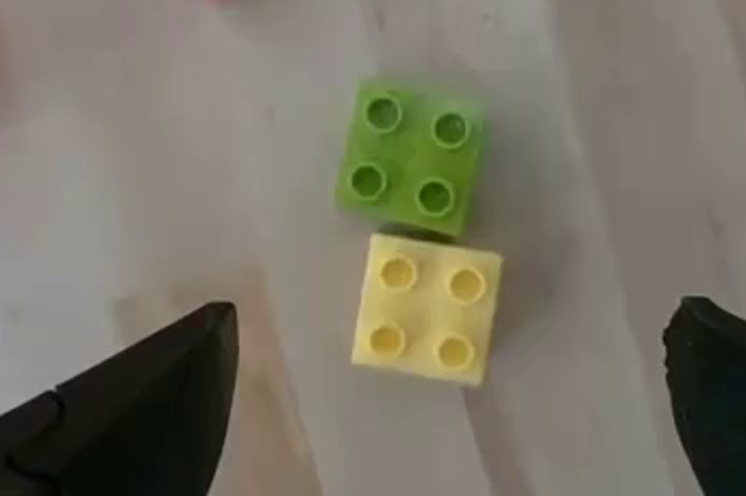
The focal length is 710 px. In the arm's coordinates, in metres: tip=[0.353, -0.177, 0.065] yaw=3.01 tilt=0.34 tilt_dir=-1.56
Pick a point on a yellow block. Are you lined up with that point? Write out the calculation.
Yellow block: at (429, 296)
Going straight down, the gripper lands at: (441, 282)
Offset right in the picture: about -0.004 m
Offset up in the picture: about -0.003 m
Picture right, in the arm's axes = (cos(yaw), sin(yaw)) = (cos(3.01), sin(3.01)) = (-0.991, 0.131)
Picture up, in the arm's axes = (-sin(yaw), cos(yaw)) = (-0.131, -0.991)
Move = offset right * picture right + offset up * picture up = -0.004 * (-0.991, 0.131) + (-0.003) * (-0.131, -0.991) = (0.004, 0.002) m
New position = tip + move = (0.353, -0.177) + (0.004, 0.002) = (0.357, -0.175) m
Distance to move = sqrt(0.004^2 + 0.002^2) = 0.004 m
Lined up (within 0.02 m)? 0.004 < 0.02, so yes
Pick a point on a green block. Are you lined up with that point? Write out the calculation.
Green block: at (414, 144)
Going straight down, the gripper lands at: (441, 282)
Offset right in the picture: about -0.006 m
Offset up in the picture: about 0.032 m
Picture right, in the arm's axes = (cos(yaw), sin(yaw)) = (cos(3.01), sin(3.01)) = (-0.991, 0.131)
Picture up, in the arm's axes = (-sin(yaw), cos(yaw)) = (-0.131, -0.991)
Move = offset right * picture right + offset up * picture up = -0.006 * (-0.991, 0.131) + 0.032 * (-0.131, -0.991) = (0.002, -0.032) m
New position = tip + move = (0.353, -0.177) + (0.002, -0.032) = (0.355, -0.209) m
Distance to move = sqrt(0.002^2 + (-0.032)^2) = 0.032 m
Lined up (within 0.02 m)? 0.032 >= 0.02, so no
